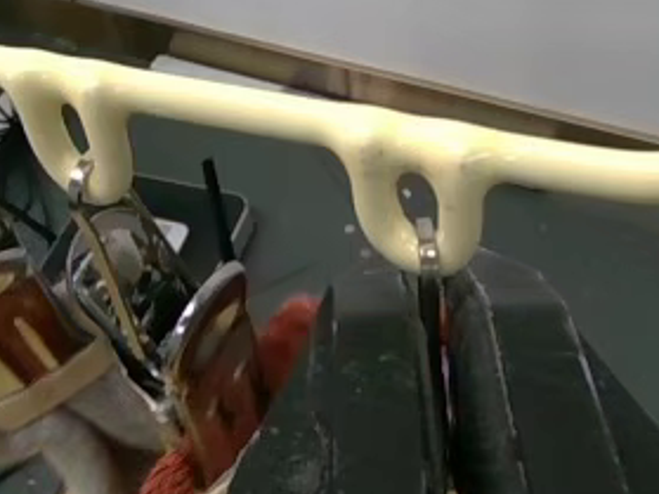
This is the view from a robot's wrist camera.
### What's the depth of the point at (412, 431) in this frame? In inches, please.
2.7in.

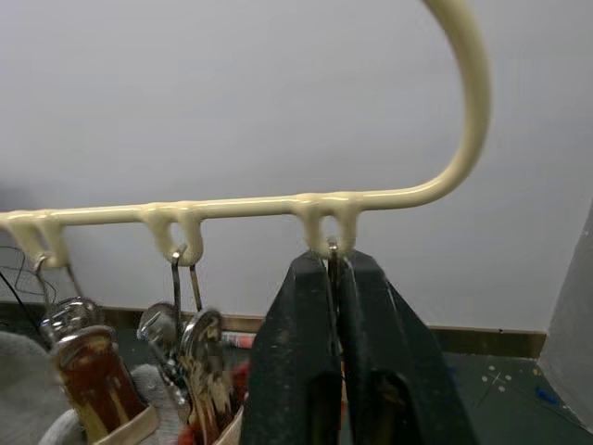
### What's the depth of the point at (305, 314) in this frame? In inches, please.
2.7in.

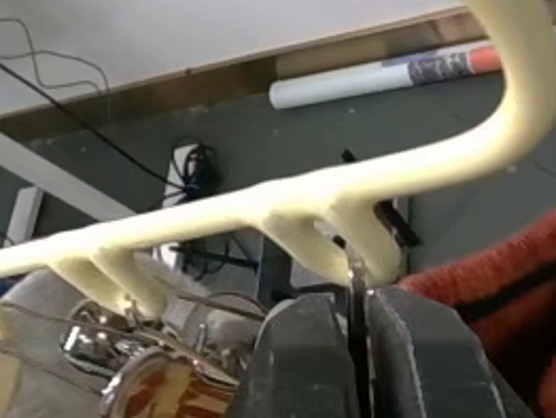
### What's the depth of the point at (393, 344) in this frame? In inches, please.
3.3in.

